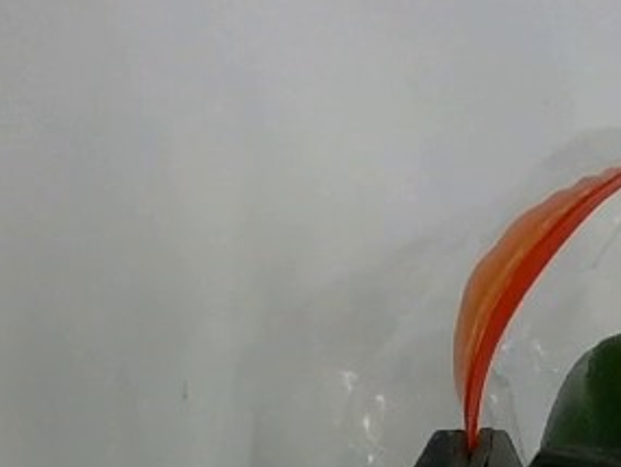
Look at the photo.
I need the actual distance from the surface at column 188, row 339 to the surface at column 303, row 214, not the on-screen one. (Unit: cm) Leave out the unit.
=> 7.2
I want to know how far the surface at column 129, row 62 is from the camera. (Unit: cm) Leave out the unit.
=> 37.7
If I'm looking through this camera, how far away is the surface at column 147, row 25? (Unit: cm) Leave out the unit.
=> 38.6
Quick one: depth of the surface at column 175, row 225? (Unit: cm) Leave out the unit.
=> 35.3
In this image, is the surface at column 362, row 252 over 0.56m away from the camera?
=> no
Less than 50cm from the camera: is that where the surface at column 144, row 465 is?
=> yes
